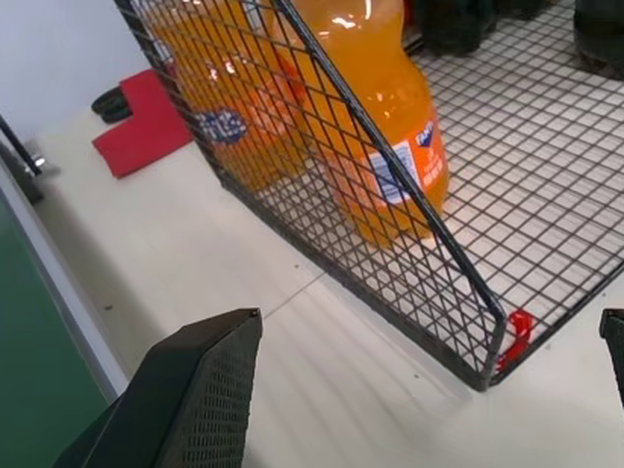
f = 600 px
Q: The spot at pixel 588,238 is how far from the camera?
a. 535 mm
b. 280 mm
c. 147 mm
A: b
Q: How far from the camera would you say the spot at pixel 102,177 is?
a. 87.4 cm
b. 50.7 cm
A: b
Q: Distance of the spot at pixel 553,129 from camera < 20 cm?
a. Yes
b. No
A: b
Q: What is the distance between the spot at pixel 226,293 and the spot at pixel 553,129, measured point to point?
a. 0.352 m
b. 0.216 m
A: b
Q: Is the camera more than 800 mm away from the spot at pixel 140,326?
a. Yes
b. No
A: b
